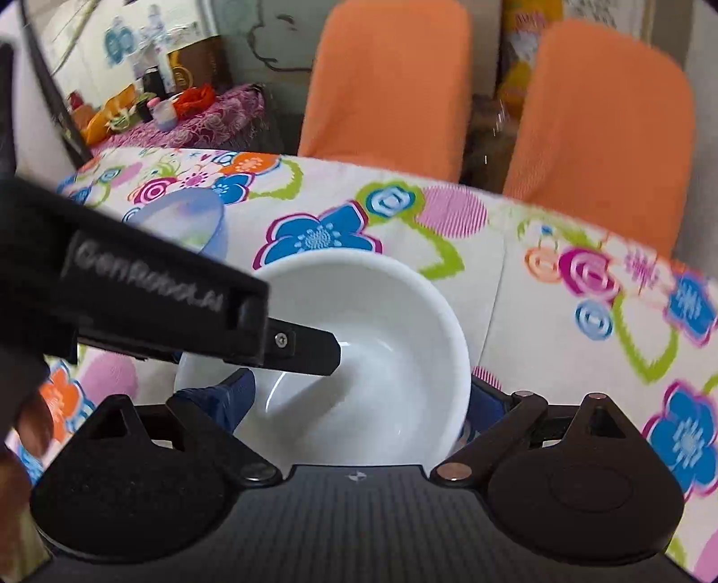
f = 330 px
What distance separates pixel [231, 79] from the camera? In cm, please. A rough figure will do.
131 centimeters
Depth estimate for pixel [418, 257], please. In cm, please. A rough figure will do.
21 centimeters
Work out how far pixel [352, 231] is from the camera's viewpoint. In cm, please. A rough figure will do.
23 centimeters
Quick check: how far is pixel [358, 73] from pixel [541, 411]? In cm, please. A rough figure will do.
72 centimeters
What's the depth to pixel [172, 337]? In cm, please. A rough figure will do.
6 centimeters
